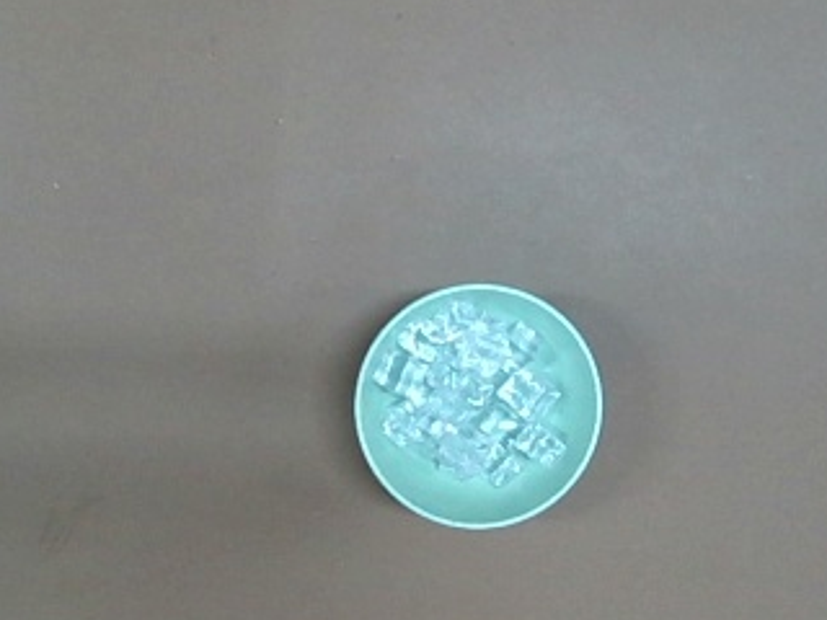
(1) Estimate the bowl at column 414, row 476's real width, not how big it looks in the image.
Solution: Approximately 13.8 centimetres.
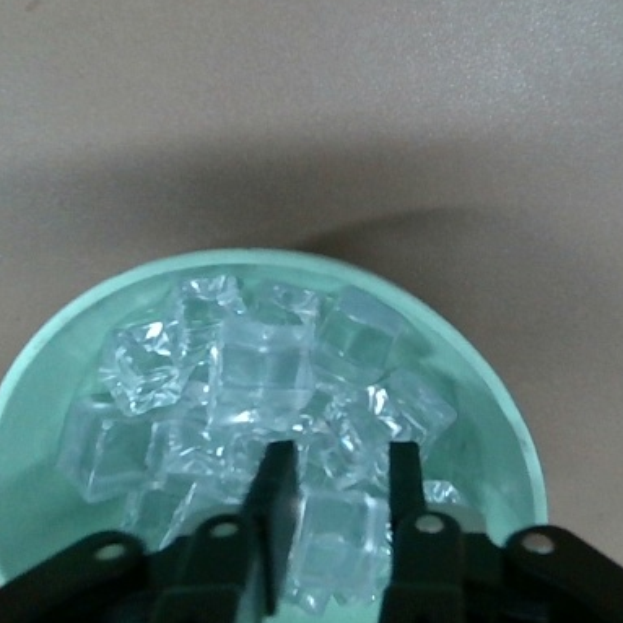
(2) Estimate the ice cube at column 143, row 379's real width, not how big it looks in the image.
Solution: Approximately 2.1 centimetres.
